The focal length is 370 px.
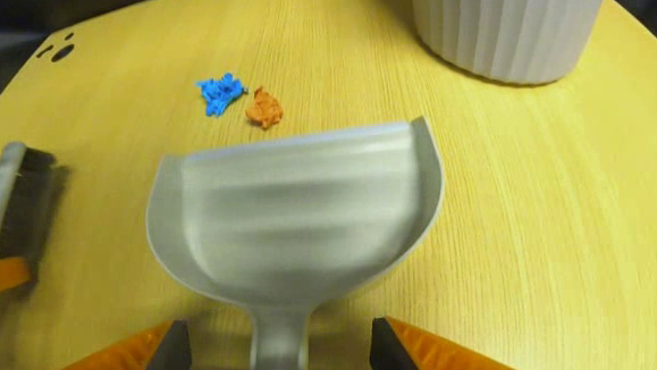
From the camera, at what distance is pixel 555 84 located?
0.30 meters

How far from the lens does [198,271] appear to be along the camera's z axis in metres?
0.23

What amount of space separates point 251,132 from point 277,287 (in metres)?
0.16

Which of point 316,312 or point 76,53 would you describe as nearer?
point 316,312

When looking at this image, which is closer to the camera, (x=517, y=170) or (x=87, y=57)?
(x=517, y=170)

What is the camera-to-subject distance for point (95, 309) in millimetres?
227

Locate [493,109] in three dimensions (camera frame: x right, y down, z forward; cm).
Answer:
(14.8, -7.3, 29.3)

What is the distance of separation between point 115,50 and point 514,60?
0.50 meters

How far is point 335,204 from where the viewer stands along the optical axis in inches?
9.88

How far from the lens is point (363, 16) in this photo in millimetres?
390

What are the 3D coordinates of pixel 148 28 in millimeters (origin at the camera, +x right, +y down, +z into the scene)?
(-259, -262, 441)

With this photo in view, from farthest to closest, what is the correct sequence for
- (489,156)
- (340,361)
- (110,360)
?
(489,156), (340,361), (110,360)

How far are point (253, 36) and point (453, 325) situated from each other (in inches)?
15.26

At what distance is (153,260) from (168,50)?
309mm

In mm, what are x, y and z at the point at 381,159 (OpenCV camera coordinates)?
(39, -21, 262)

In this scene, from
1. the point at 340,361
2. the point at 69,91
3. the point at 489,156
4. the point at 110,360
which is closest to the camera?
the point at 110,360

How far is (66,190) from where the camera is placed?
29.4cm

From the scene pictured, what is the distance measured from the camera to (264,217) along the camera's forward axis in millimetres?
251

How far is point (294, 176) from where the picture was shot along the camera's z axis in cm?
26.4

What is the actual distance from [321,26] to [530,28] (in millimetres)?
240

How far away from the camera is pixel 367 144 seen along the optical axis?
0.27m

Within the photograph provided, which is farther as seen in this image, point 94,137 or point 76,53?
point 76,53

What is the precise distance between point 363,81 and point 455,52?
93mm
